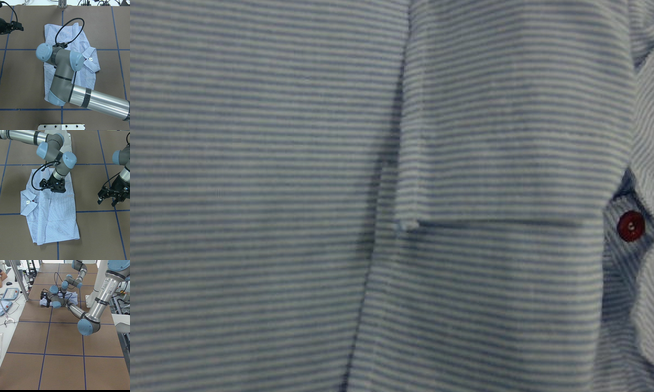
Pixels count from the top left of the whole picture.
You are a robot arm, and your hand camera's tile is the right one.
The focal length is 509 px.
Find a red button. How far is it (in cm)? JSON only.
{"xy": [631, 227], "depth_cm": 21.5}
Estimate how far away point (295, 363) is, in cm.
15.0
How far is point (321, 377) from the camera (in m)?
0.153
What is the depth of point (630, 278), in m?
0.210
